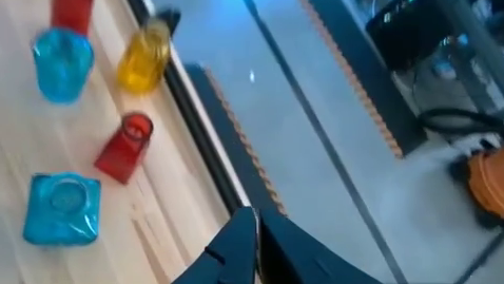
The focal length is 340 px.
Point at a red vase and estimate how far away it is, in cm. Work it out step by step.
Location: (71, 7)
Edge pixels: (52, 2), (92, 3)
Size in the image = √((92 − 52)² + (3 − 2)²) = 40 px
Actual size ≈ 4.8 cm
Distance = focal length × actual size / size in the image = 340 × 4.8 / 40 = 40.8 cm
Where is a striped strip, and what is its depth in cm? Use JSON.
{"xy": [330, 43], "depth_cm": 239.2}
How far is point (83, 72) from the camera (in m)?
0.420
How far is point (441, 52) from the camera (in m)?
2.644
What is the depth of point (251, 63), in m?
1.946
